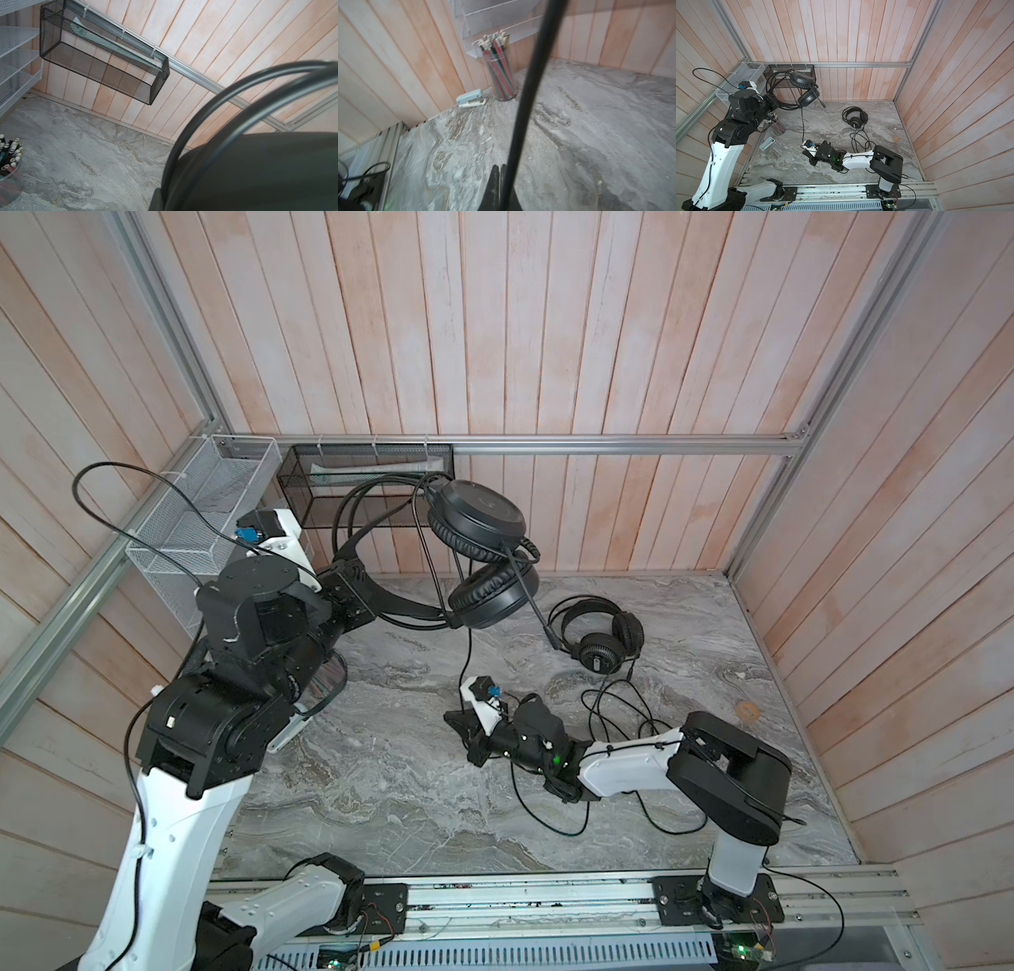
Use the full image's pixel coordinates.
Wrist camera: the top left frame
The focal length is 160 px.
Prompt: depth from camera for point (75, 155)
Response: about 543 mm

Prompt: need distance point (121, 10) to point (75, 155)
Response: about 479 mm

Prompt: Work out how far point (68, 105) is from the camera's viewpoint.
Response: about 657 mm

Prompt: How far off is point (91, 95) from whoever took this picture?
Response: about 669 mm

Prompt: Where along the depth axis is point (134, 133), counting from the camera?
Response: about 741 mm

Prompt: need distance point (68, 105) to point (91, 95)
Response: about 101 mm

